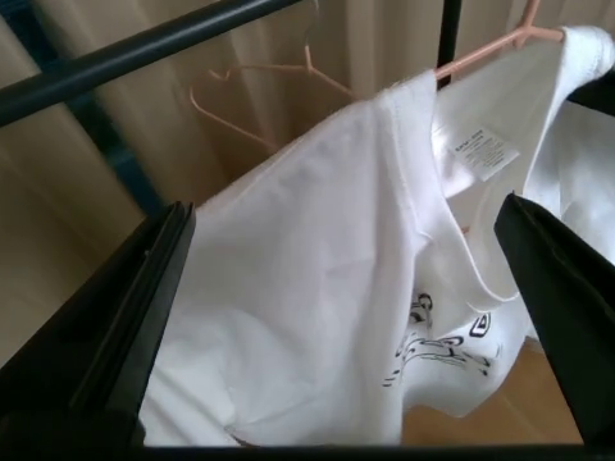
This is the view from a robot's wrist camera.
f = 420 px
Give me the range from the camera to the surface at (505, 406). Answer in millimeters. About 1194mm from the camera.
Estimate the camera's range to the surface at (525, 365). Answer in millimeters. Close to 1247mm.
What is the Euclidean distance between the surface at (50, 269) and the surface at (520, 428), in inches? roughly 48.4in
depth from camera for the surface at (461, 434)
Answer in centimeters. Close to 115.5cm.
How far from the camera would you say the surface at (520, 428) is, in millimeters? The surface at (520, 428) sits about 1151mm away.
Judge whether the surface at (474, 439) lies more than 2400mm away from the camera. nope
